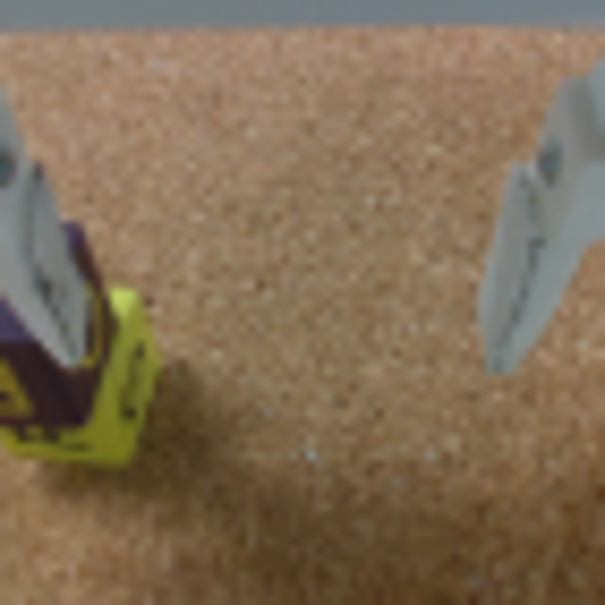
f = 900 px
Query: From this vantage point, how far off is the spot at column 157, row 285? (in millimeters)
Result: Approximately 287 mm.
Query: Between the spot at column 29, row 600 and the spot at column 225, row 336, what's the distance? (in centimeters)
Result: roughly 9.2 cm
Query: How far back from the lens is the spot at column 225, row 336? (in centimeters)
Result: Looks like 27.2 cm.
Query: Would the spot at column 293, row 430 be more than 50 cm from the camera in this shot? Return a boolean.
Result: False
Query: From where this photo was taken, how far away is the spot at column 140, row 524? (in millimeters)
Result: That's 232 mm.
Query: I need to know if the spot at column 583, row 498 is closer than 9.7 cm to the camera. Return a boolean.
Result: False
